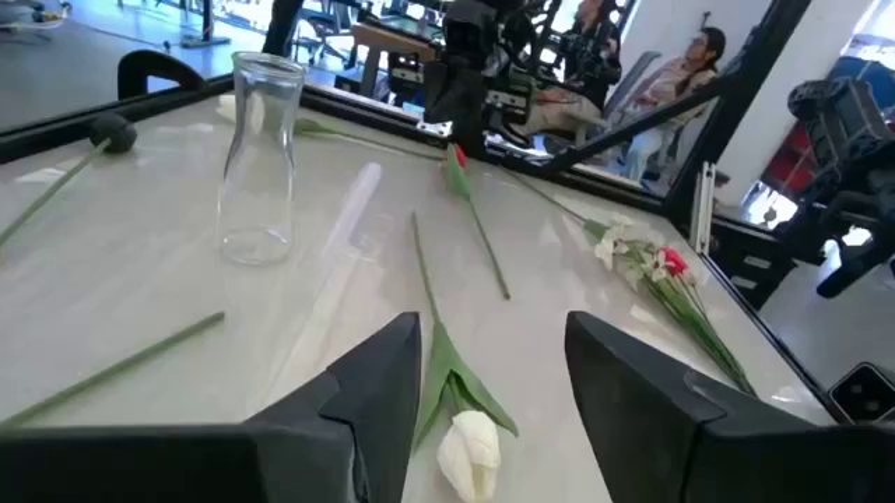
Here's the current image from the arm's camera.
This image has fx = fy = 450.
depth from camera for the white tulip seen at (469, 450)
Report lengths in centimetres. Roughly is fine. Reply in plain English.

Seen from the camera, the white tulip seen at (469, 450) lies at a depth of 21 centimetres.

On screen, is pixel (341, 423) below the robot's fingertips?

Yes.

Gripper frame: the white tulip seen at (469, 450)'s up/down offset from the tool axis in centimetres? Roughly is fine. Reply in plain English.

Viewed through the wrist-mounted camera, the white tulip seen at (469, 450) is displaced vertically from the gripper's boresight by 10 centimetres down.

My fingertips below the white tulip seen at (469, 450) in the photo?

No.

